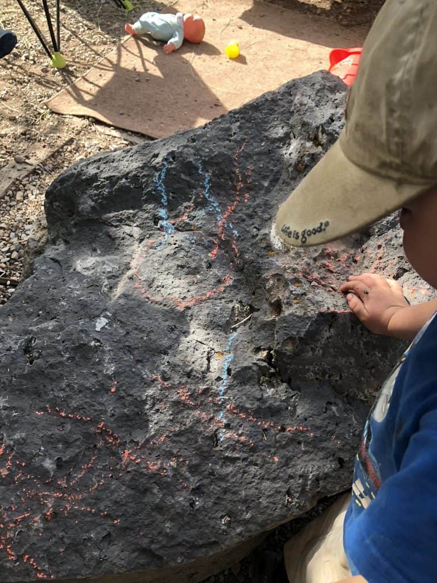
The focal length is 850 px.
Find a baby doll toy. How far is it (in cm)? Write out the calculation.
Location: (169, 28)
Opposite edges: (124, 25), (204, 30)
Apparent span = sqrt((204 - 124)^2 + (30 - 25)^2) = 80 px
Real span: about 30.0 cm
Depth = focal length * real span / apparent span = 850 * 30.0 / 80 = 318.8 cm
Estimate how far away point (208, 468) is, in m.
1.399
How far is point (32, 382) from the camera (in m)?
1.423
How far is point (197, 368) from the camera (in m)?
1.455
